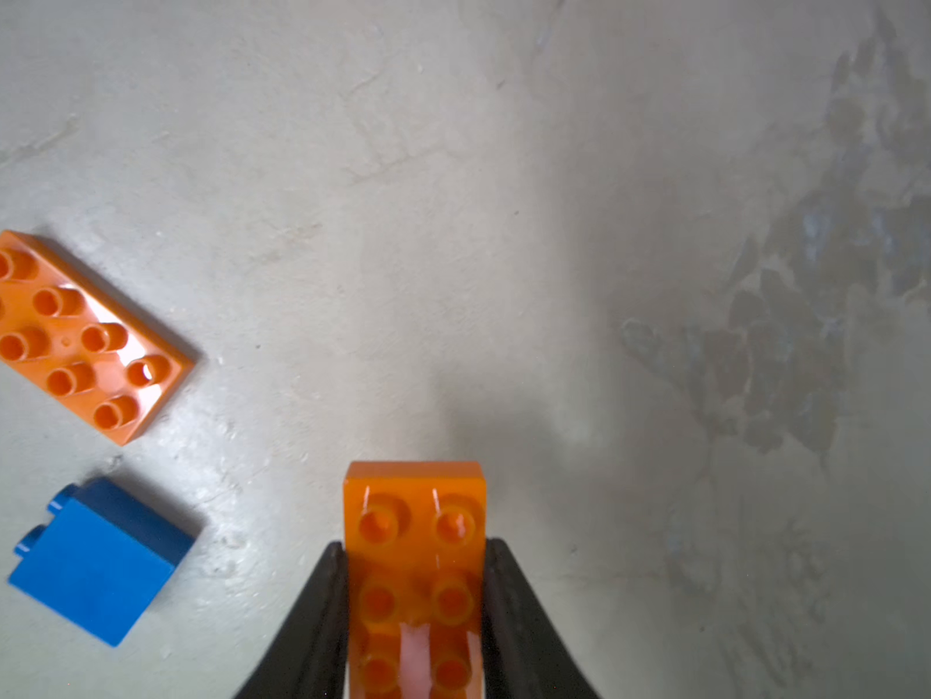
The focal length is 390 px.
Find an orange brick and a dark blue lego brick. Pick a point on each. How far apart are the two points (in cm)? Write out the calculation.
Orange brick: pixel (22, 304), depth ≈ 12.1 cm
Dark blue lego brick: pixel (96, 566), depth ≈ 12.5 cm
Offset in the image plane ≈ 8.0 cm
Depth offset = 12.5 − 12.1 = 0.4 cm
Straight-line distance = √(offset in the image plane² + depth offset²) = √(8.0² + 0.4²) = 8.0 cm
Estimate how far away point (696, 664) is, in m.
0.179
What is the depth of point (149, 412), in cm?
13.0
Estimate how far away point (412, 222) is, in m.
0.145
